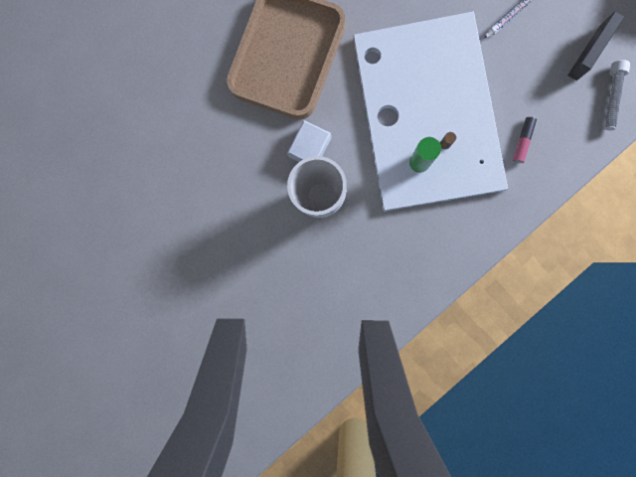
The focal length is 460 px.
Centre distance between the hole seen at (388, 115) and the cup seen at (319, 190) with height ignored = 10.3 cm
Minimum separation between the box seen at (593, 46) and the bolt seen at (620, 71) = 1.7 cm
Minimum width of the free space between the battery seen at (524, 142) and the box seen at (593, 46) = 5.5 cm
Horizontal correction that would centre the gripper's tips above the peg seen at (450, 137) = 16.9 cm
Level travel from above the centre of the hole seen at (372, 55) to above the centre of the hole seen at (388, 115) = 6.2 cm
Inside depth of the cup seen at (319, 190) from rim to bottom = 7.6 cm
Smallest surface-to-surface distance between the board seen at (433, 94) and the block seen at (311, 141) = 3.8 cm
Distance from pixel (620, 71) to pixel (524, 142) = 11.1 cm
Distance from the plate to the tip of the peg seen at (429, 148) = 5.4 cm
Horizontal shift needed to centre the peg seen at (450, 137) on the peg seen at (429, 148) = 3.0 cm
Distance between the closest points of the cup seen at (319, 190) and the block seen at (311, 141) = 0.9 cm
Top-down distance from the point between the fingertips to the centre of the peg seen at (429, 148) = 14.0 cm
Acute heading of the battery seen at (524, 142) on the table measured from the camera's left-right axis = 73°
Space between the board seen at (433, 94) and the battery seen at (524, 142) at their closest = 1.1 cm
